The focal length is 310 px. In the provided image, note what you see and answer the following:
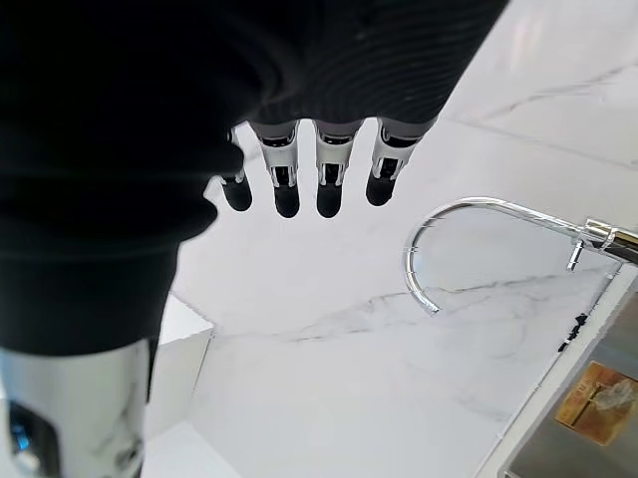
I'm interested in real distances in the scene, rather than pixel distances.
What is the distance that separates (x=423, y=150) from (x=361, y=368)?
478mm

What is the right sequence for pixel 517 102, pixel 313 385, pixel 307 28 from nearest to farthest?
pixel 307 28
pixel 517 102
pixel 313 385

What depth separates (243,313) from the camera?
0.83 metres

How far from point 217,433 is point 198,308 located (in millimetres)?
361

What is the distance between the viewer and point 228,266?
0.84 meters

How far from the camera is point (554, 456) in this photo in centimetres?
47.3

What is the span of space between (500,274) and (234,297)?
2.013 ft

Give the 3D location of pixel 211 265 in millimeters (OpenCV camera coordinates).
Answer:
(-260, 32, 872)

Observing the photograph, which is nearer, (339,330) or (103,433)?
(103,433)

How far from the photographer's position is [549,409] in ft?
1.51

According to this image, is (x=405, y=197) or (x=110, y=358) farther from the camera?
(x=405, y=197)

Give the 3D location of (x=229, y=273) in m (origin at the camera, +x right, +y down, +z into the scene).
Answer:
(-0.203, 0.052, 0.843)

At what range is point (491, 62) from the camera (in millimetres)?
570

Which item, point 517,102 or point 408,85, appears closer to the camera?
point 408,85

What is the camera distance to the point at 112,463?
59 mm

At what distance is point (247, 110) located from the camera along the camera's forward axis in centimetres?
6.0

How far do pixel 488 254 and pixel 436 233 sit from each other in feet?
0.32

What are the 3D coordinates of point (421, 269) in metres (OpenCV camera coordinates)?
(0.235, 0.031, 0.631)

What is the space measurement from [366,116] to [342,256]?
616 mm

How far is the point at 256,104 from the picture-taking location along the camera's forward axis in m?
0.06

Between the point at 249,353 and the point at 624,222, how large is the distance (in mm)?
808

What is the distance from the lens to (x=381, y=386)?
2.227 feet

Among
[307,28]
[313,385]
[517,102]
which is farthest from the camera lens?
[313,385]
